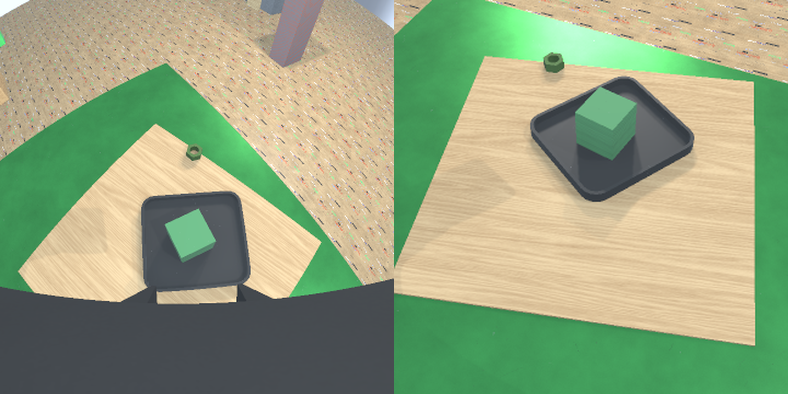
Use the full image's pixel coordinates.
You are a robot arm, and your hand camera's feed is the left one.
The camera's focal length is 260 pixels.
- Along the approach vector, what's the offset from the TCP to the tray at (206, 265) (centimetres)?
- 27.7 centimetres.
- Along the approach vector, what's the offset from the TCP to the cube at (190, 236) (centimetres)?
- 24.1 centimetres.
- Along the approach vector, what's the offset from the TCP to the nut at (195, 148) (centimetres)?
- 35.0 centimetres.
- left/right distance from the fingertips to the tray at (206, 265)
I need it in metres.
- 0.017 metres right.
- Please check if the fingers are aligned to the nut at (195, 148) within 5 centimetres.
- No.
